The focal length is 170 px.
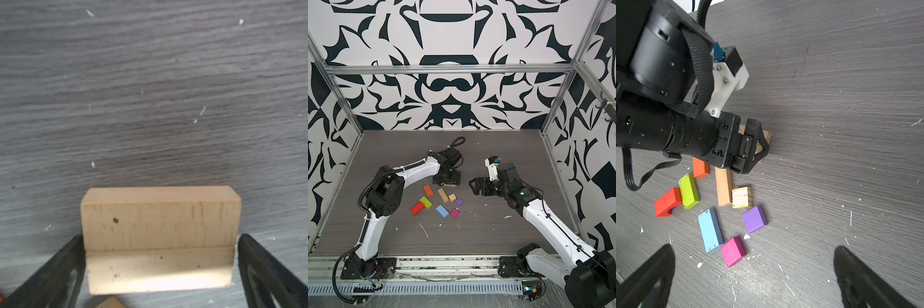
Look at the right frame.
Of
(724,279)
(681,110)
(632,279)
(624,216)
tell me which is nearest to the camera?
(632,279)

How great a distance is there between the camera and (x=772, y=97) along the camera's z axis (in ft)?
1.067

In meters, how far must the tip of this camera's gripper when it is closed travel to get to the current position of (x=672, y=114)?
0.128

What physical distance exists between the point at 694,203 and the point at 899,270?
31.1 cm

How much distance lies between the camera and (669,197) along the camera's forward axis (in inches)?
12.75

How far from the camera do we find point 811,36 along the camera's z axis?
12.89 inches

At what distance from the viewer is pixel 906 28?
0.868 feet

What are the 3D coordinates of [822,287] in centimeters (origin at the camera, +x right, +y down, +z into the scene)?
(6.4, 15.3, 21.7)

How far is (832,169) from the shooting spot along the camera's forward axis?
25.0 cm

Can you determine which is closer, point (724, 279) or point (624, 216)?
point (724, 279)

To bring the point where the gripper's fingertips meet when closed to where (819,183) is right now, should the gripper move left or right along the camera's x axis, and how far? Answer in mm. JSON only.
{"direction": "right", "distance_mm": 78}

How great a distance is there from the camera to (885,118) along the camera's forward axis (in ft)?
0.797

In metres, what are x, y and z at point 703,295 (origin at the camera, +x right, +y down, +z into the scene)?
(-0.110, 0.217, 0.273)

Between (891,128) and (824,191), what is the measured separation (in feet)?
0.368

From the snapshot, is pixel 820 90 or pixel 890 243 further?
pixel 820 90

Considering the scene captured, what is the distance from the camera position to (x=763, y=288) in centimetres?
24.2

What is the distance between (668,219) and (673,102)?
31.1 cm

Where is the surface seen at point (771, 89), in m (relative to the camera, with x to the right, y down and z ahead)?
(0.002, -0.116, 0.332)

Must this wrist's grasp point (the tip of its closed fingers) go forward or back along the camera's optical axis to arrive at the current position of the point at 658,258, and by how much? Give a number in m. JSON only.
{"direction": "back", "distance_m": 0.018}

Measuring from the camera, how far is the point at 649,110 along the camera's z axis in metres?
0.130

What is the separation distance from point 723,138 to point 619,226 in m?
0.436

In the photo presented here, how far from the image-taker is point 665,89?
117 millimetres

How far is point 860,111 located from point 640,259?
501 millimetres

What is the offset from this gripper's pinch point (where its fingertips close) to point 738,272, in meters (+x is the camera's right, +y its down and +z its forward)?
(-0.039, 0.119, 0.167)

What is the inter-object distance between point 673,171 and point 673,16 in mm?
344

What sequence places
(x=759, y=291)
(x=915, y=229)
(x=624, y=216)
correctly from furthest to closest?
(x=624, y=216) > (x=759, y=291) > (x=915, y=229)

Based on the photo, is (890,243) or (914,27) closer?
(890,243)
